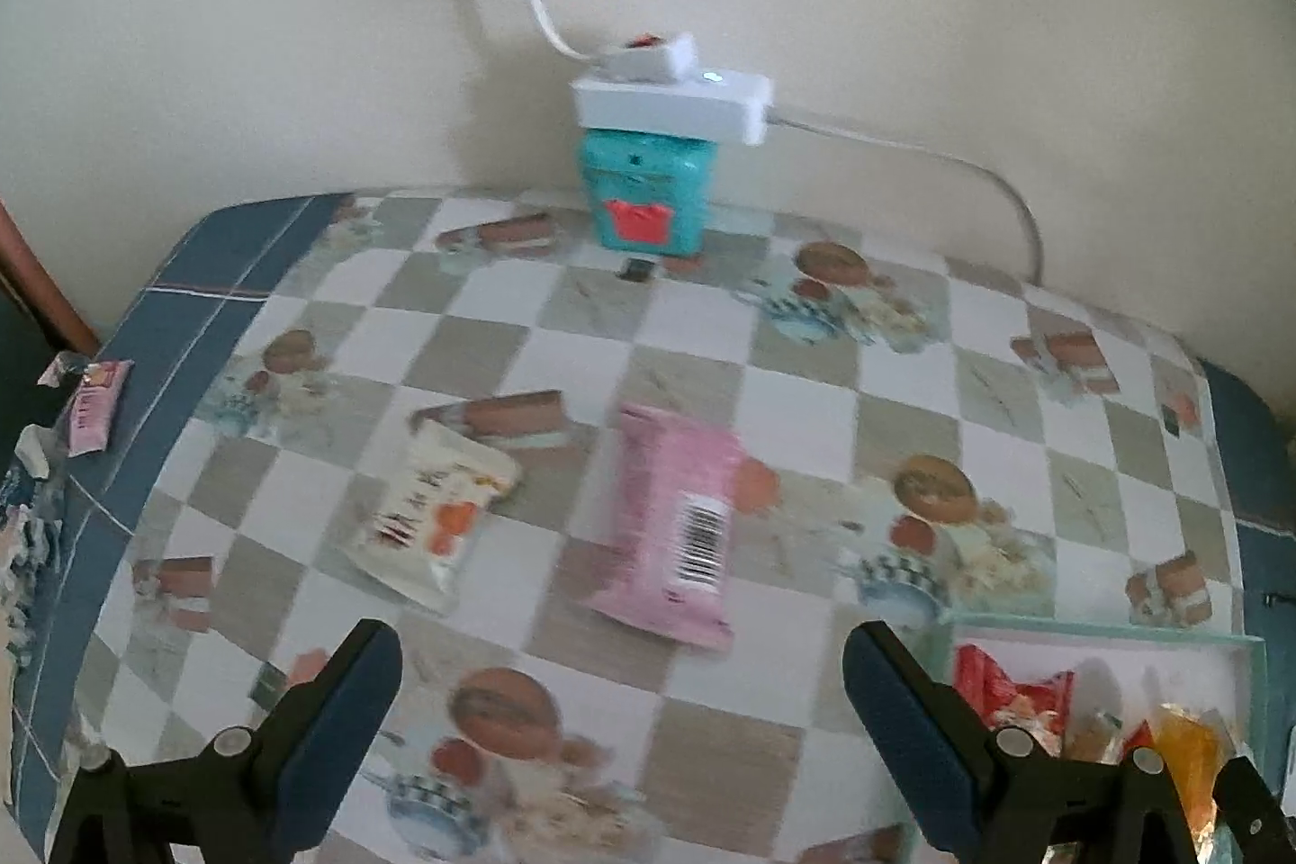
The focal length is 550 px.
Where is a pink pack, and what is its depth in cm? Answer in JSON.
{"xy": [678, 463], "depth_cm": 24.0}
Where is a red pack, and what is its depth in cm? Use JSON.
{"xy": [1038, 707], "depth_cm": 17.6}
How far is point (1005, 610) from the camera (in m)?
0.22
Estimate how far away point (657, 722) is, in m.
0.22
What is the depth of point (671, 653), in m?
0.23
